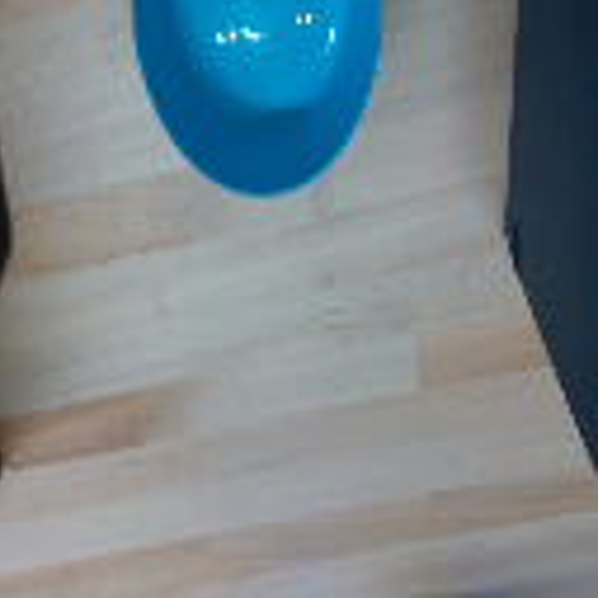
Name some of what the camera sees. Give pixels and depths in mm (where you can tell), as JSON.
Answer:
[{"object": "blue bowl", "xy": [256, 77], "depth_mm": 332}, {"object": "navy book", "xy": [562, 209]}]

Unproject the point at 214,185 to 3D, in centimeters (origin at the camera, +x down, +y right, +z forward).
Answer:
(-5.2, -5.2, 35.3)

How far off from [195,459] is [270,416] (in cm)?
6.1

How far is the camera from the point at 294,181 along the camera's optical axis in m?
0.31

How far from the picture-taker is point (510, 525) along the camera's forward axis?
44.3 cm

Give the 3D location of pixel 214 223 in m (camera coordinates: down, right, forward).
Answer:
(-0.035, -0.053, 0.361)

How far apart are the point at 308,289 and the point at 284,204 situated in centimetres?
4.6

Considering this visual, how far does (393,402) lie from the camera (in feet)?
1.33

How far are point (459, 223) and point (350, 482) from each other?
16.3cm

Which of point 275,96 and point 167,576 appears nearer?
point 275,96

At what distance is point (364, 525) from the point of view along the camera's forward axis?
0.44 meters

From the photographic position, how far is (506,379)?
1.310ft

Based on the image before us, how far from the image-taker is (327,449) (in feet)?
1.37

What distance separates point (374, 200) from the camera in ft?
1.17

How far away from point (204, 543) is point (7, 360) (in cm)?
17.4

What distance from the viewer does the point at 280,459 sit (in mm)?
421

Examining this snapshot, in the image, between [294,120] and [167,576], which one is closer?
[294,120]
